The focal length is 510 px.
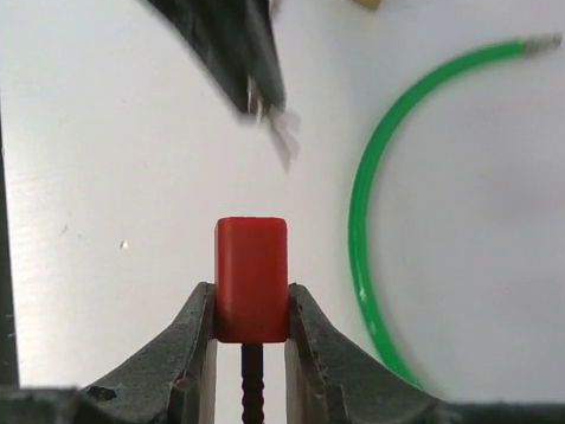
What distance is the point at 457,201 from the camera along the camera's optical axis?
358 millimetres

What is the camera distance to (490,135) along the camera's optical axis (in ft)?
1.24

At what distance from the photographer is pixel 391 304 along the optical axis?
1.087 feet

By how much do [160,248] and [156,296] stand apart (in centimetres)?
3.1

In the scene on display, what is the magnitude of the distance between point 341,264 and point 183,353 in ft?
0.82

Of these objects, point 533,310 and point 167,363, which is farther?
point 533,310

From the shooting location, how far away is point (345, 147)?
359 millimetres

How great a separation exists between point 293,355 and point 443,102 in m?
0.30

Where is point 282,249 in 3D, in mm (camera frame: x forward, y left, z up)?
(124, 0, -9)

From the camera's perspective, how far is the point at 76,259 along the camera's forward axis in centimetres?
31.3

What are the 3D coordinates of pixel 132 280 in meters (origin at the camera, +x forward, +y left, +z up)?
(0.314, 0.094, -0.043)

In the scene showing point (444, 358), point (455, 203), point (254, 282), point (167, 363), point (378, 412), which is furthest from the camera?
point (455, 203)

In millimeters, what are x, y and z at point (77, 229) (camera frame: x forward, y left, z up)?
(318, 130, -11)

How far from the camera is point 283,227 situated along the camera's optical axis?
0.12m

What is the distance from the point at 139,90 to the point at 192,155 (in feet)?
0.20

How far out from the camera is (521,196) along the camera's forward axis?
36.7cm

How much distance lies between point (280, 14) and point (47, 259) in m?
0.24

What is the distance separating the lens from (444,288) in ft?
1.11

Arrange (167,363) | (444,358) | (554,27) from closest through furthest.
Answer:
1. (167,363)
2. (444,358)
3. (554,27)

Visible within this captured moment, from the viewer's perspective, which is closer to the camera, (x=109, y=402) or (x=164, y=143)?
(x=109, y=402)

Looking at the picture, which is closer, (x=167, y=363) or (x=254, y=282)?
(x=167, y=363)

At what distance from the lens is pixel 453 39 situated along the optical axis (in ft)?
1.30

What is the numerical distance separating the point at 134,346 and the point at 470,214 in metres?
0.24
